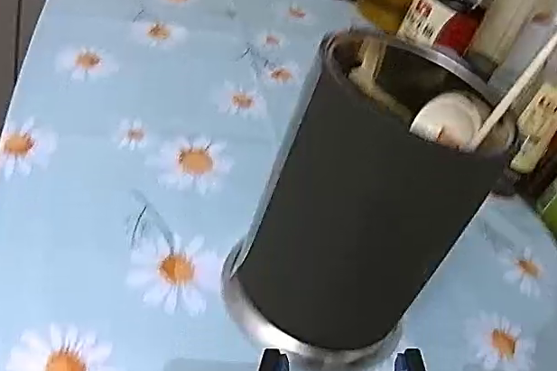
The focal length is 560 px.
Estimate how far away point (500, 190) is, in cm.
53.2
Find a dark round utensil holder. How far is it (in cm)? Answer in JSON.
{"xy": [365, 209], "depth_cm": 24.8}
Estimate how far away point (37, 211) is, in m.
0.320
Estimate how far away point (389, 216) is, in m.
0.248
